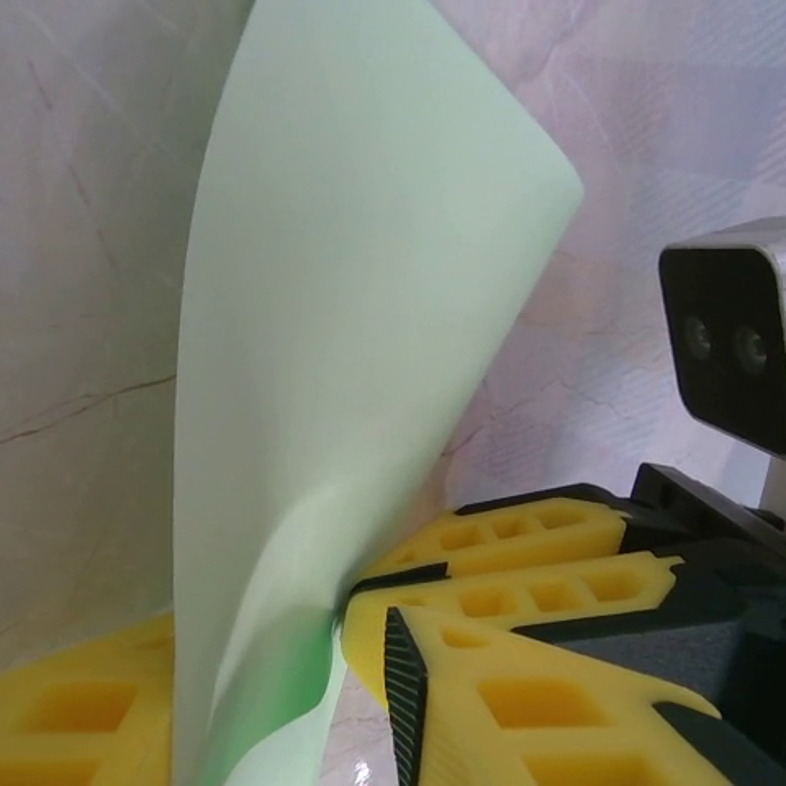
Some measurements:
Operator: Estimate the straight-line distance from the gripper tips to the paper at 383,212.
Robot: 0.065 m
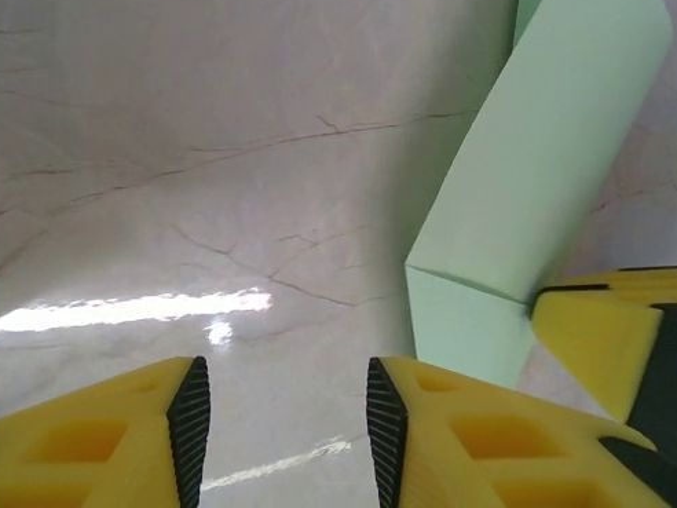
Operator: Estimate the straight-line distance from the gripper tips to the pale mint-green paper plane.
Robot: 0.110 m
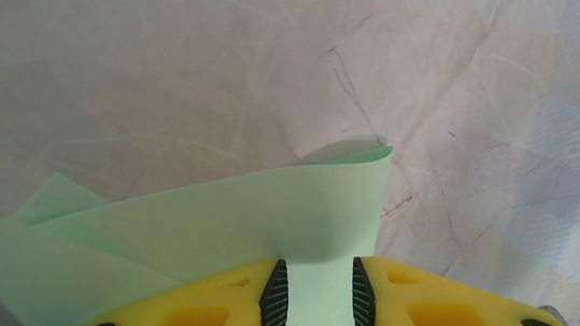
Operator: Estimate the straight-line distance from the gripper tips to the paper at 75,256.
Robot: 0.050 m
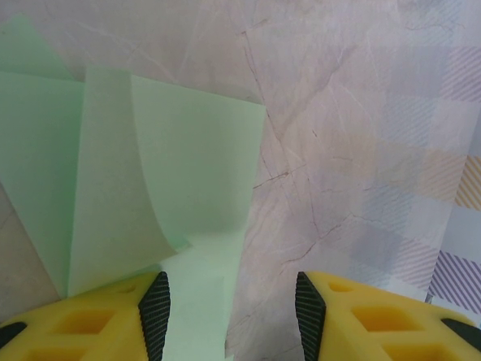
Operator: Estimate the straight-line distance from the gripper tips to the green paper at 26,116.
Robot: 0.068 m
